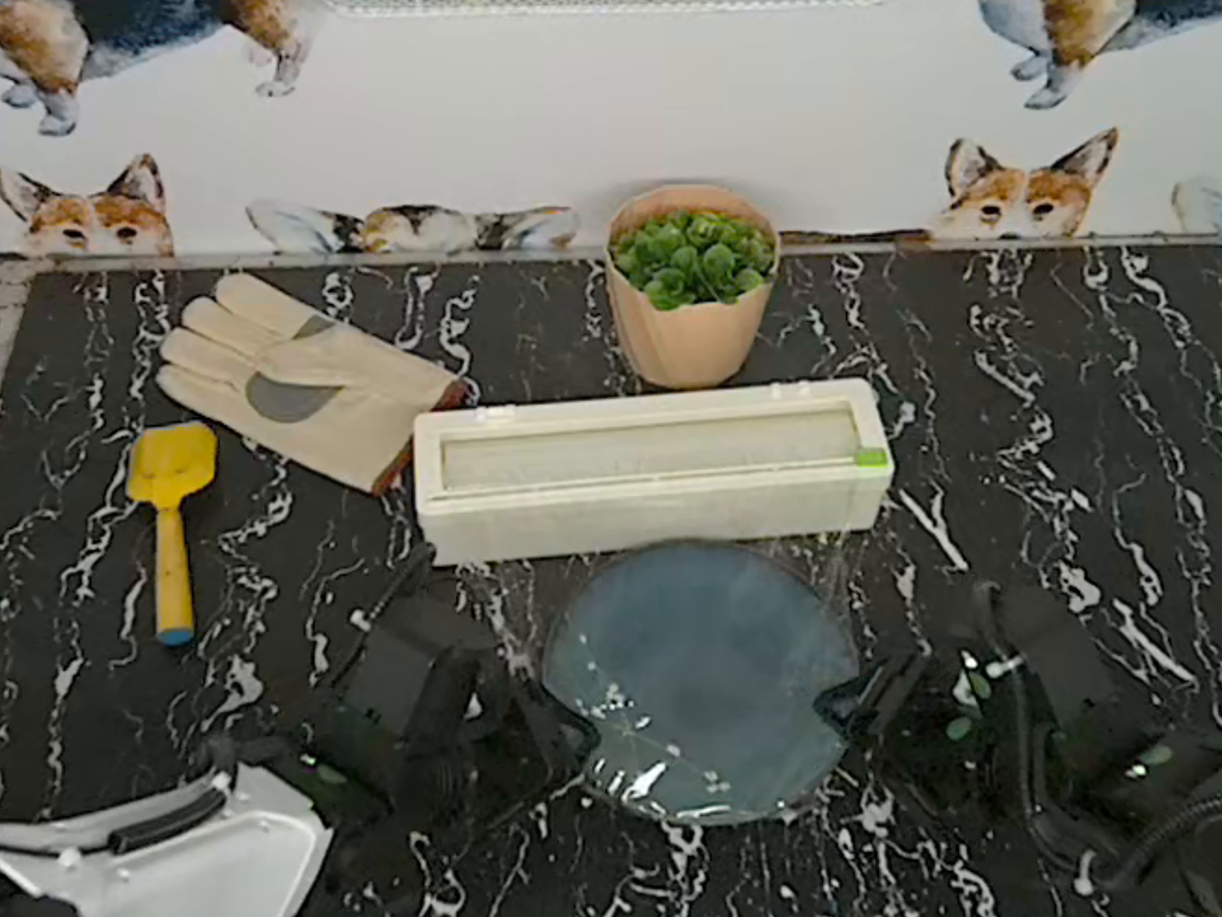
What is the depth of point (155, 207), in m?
1.236
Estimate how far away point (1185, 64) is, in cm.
114.5
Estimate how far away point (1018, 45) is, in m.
1.128
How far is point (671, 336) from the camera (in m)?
1.074
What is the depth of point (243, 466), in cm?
110.6
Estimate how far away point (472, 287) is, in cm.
122.4
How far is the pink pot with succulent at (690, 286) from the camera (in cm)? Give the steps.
Edge pixels: (608, 286), (773, 286)
Physical size ≈ 12.4 cm
Size in the image = 773 − 608 = 165 px
Focal length ≈ 1390 px
Depth = focal length × physical size / size in the image = 1390 × 12.4 / 165 = 104.5 cm
